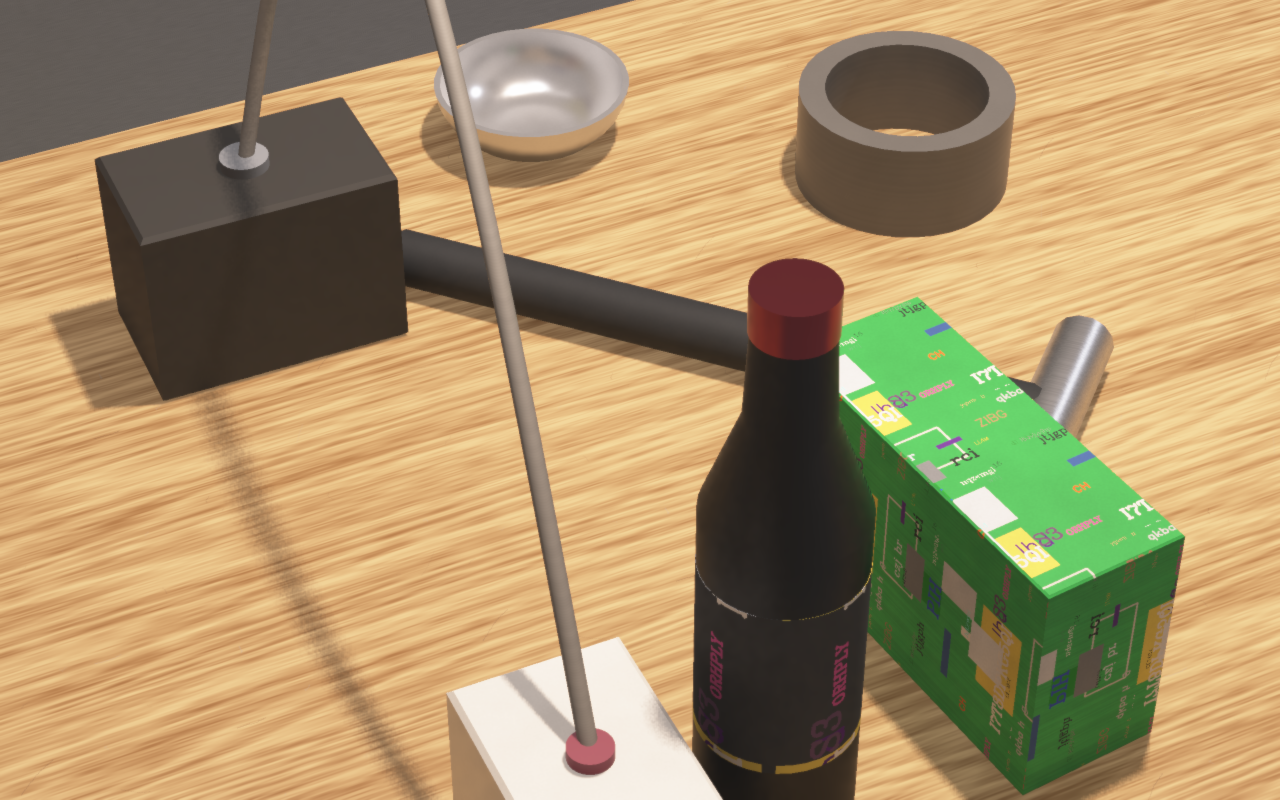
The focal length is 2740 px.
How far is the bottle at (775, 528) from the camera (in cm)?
90.8
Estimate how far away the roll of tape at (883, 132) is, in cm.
125.5
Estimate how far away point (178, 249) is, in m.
1.123
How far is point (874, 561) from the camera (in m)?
1.036
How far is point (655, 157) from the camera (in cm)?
130.7
